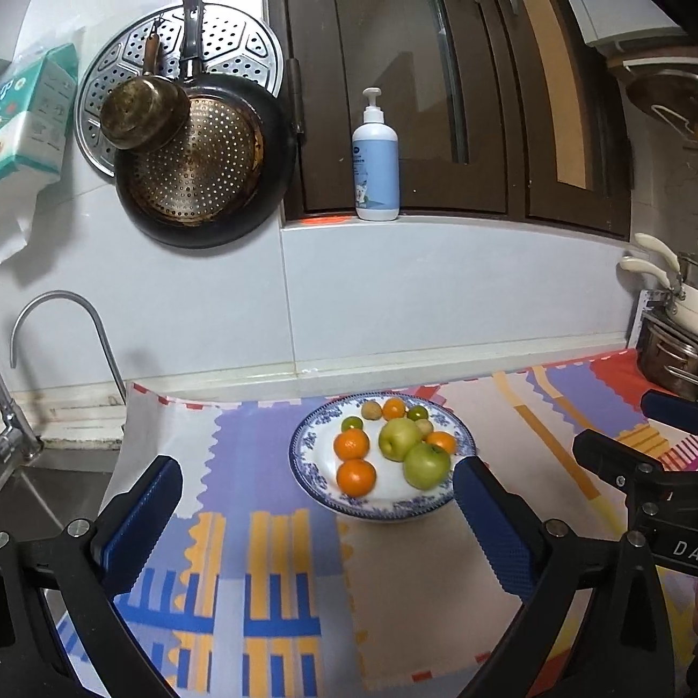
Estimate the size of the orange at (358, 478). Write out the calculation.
True span ≈ 3.9 cm
Opposite edges: (336, 478), (376, 478)
Span in the image = 376 - 336 = 40 px
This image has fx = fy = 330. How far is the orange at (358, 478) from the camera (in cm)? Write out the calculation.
Distance from the camera = focal length * true span / span in the image = 330 * 3.9 / 40 = 32.2 cm
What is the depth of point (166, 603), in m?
0.210
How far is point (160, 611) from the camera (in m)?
0.202
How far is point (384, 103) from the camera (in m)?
0.371
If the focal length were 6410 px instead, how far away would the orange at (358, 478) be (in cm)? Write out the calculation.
Distance from the camera = focal length * true span / span in the image = 6410 * 3.9 / 40 = 625.0 cm
